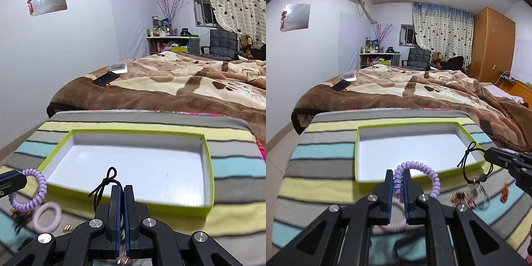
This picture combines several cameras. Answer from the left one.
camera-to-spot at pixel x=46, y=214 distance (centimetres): 20.7
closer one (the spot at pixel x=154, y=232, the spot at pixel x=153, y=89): spot at pixel x=154, y=232
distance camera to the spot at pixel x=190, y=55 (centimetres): 151.5
